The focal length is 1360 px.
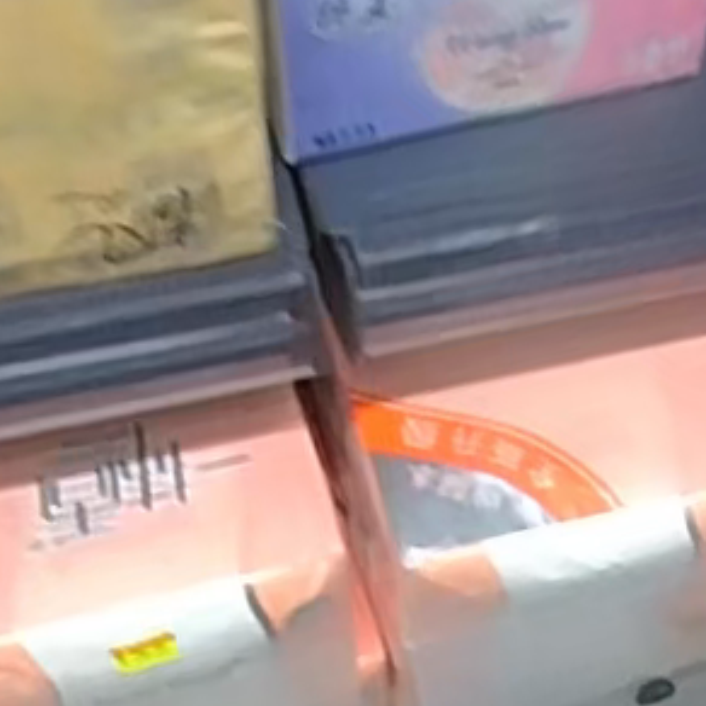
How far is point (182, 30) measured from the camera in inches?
13.43

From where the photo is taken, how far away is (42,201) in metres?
0.376

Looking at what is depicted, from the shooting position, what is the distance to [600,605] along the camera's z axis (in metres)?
0.504

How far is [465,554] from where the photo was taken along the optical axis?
469 millimetres

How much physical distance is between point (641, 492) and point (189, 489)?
16.2 centimetres

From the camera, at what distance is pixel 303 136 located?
1.409 feet

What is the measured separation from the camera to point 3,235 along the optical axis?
0.382 metres

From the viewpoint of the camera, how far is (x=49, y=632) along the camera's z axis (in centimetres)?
45.4

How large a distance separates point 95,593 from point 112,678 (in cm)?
3.0

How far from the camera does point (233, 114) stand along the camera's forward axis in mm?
368

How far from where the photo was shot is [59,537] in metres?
0.469

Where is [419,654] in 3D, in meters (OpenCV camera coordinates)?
(0.025, 0.111, 0.493)

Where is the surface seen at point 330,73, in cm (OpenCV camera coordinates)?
(-0.6, -8.2, 41.0)

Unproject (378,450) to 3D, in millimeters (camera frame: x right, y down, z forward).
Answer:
(9, 36, 490)
